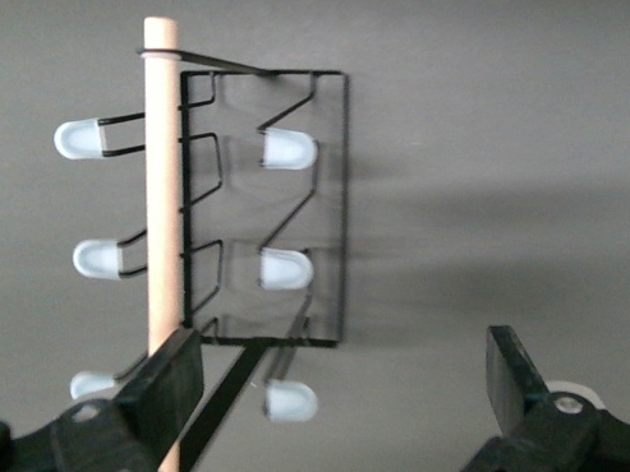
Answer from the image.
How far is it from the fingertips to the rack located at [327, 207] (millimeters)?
246 mm.
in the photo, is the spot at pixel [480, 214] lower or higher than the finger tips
Higher.
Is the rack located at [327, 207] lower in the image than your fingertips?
No.
